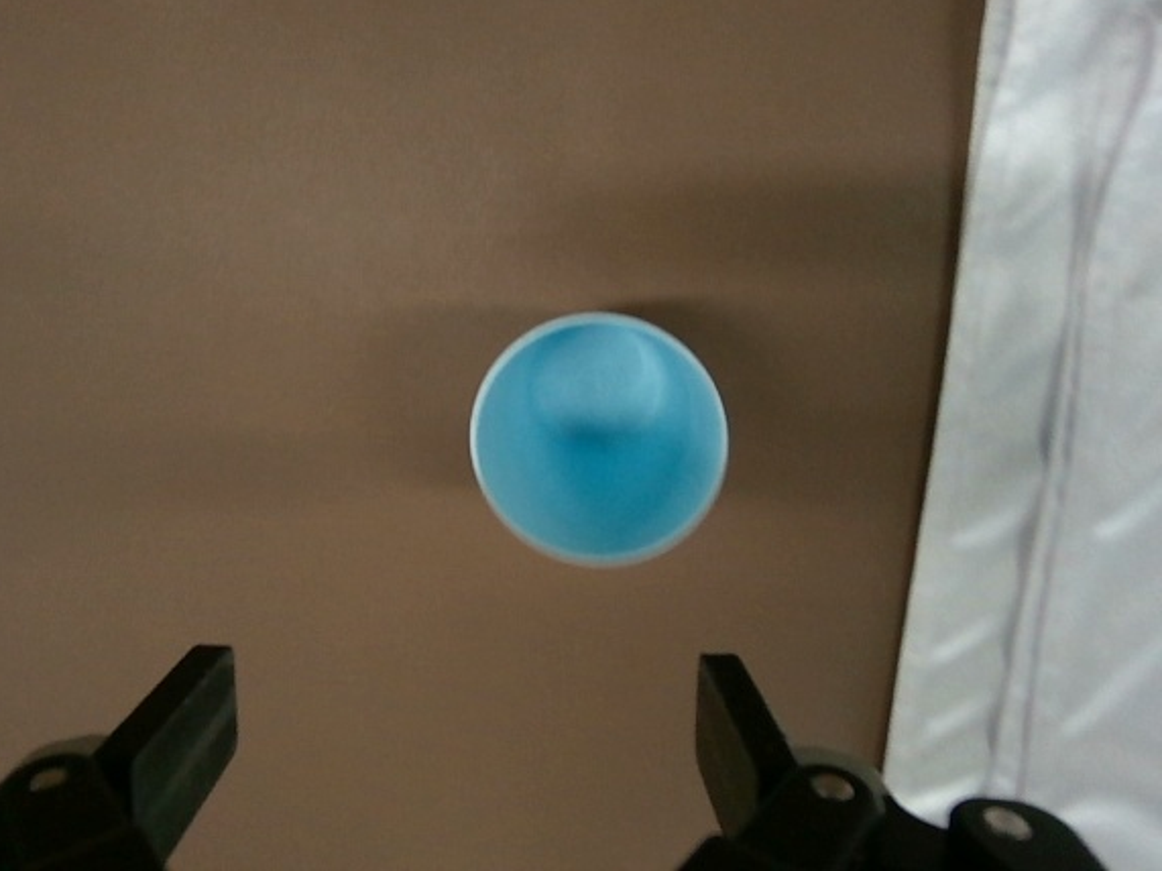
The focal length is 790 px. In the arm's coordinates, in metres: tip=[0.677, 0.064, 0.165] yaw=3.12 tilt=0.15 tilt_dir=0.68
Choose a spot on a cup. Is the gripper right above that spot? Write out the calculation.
Cup: pixel (599, 440)
Where the gripper would land: (537, 468)
Offset right in the picture ~ 0.025 m
Offset up in the picture ~ 0.014 m
Picture right, in the arm's axes = (cos(yaw), sin(yaw)) = (cos(3.12), sin(3.12)) = (-1.000, 0.022)
Picture up, in the arm's axes = (-sin(yaw), cos(yaw)) = (-0.022, -1.000)
Move = offset right * picture right + offset up * picture up = 0.025 * (-1.000, 0.022) + 0.014 * (-0.022, -1.000) = (-0.025, -0.013) m
Goal = tip + move = (0.677, 0.064) + (-0.025, -0.013) = (0.652, 0.051) m
Length of the move = sqrt((-0.025)**2 + (-0.013)**2) = 0.028 m
Lined up (within 0.02 m)? 0.028 >= 0.02, so no
